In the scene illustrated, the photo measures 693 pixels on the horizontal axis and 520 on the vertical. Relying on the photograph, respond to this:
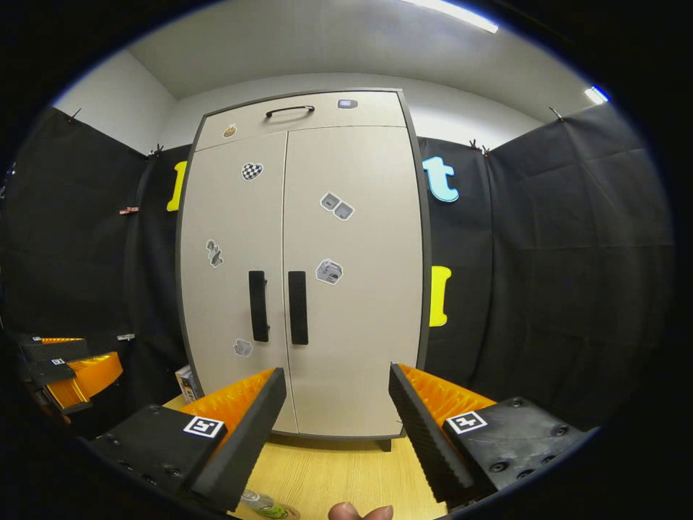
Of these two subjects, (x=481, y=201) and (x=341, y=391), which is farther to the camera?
(x=481, y=201)

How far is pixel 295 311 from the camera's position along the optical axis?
0.368 m

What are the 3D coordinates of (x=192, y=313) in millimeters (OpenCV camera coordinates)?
(-324, 127, 400)

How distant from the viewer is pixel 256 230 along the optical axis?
1.302ft

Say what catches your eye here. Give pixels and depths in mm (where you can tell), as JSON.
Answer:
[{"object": "small box", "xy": [185, 381], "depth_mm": 474}, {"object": "cabinet", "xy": [343, 289], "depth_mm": 392}, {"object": "bottle", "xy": [259, 500]}]

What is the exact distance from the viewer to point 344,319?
0.391 m

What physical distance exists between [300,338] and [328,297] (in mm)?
94

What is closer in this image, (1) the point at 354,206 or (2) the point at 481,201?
(1) the point at 354,206

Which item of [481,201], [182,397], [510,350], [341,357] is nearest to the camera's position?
[341,357]

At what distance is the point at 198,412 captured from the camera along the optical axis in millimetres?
69

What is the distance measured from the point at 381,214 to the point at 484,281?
0.984 meters

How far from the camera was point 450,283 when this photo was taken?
107.9cm

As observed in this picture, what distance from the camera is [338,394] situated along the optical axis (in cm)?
39.0

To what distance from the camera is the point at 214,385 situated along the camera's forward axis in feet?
1.311

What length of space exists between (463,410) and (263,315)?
0.366m

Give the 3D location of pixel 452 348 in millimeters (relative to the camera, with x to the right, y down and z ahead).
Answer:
(572, 527, 1063)

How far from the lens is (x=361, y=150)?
16.14 inches

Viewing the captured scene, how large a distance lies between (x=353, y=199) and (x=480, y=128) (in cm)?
163.0
